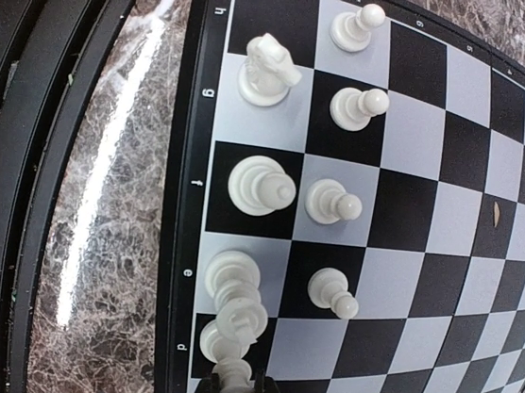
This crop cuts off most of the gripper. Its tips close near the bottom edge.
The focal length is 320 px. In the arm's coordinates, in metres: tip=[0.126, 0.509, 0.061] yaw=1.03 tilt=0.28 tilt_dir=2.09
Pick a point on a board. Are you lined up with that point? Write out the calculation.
Board: at (427, 372)
Going straight down, the gripper lands at: (225, 344)
Error right in the image ~ 0.106 m
Error up in the image ~ -0.035 m
Image right, in the arm's axes = (cos(yaw), sin(yaw)) = (cos(1.03), sin(1.03)) = (0.515, 0.857)
Image up, in the arm's axes = (-sin(yaw), cos(yaw)) = (-0.857, 0.515)
Move = error right * image right + error up * image up = 0.106 * (0.515, 0.857) + (-0.035) * (-0.857, 0.515) = (0.085, 0.073) m
Target = tip + move = (0.126, 0.509) + (0.085, 0.073) = (0.211, 0.582) m
Length of the move = sqrt(0.085**2 + 0.073**2) = 0.112 m
Lined up (within 0.02 m)? 0.112 >= 0.02, so no
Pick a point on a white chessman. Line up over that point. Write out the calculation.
White chessman: at (267, 75)
Going straight down, the gripper lands at: (225, 344)
Error right in the image ~ 0.011 m
Error up in the image ~ 0.095 m
Image right, in the arm's axes = (cos(yaw), sin(yaw)) = (cos(1.03), sin(1.03)) = (0.515, 0.857)
Image up, in the arm's axes = (-sin(yaw), cos(yaw)) = (-0.857, 0.515)
Move = error right * image right + error up * image up = 0.011 * (0.515, 0.857) + 0.095 * (-0.857, 0.515) = (-0.076, 0.058) m
Target = tip + move = (0.126, 0.509) + (-0.076, 0.058) = (0.050, 0.567) m
Length of the move = sqrt((-0.076)**2 + 0.058**2) = 0.096 m
Lined up before moving (within 0.02 m)? 0.096 >= 0.02, so no
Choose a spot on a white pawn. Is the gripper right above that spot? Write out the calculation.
White pawn: at (351, 28)
Going straight down, the gripper lands at: (225, 344)
Error right in the image ~ 0.044 m
Error up in the image ~ 0.119 m
Image right, in the arm's axes = (cos(yaw), sin(yaw)) = (cos(1.03), sin(1.03)) = (0.515, 0.857)
Image up, in the arm's axes = (-sin(yaw), cos(yaw)) = (-0.857, 0.515)
Move = error right * image right + error up * image up = 0.044 * (0.515, 0.857) + 0.119 * (-0.857, 0.515) = (-0.079, 0.099) m
Target = tip + move = (0.126, 0.509) + (-0.079, 0.099) = (0.047, 0.608) m
Length of the move = sqrt((-0.079)**2 + 0.099**2) = 0.127 m
Lined up (within 0.02 m)? 0.127 >= 0.02, so no
